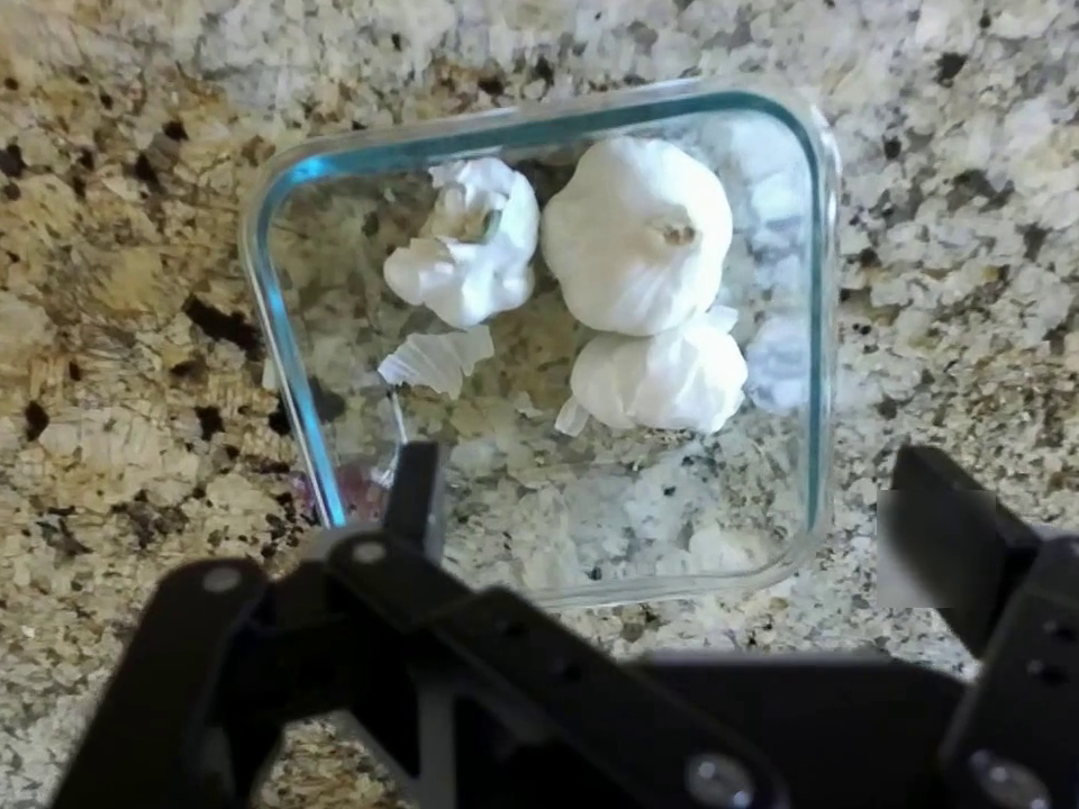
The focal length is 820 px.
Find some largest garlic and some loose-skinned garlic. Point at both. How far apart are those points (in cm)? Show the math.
Largest garlic: pixel (640, 238), depth ≈ 24.3 cm
Loose-skinned garlic: pixel (471, 246), depth ≈ 24.0 cm
Offset in the image plane ≈ 5.0 cm
Depth offset = 24.3 − 24.0 = 0.3 cm
Distance = √(offset in the image plane² + depth offset²) = √(5.0² + 0.3²) = 5.0 cm
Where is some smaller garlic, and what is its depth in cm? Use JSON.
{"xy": [662, 376], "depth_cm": 26.5}
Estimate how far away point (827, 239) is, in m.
0.289
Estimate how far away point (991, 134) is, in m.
0.273
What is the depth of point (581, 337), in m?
0.305
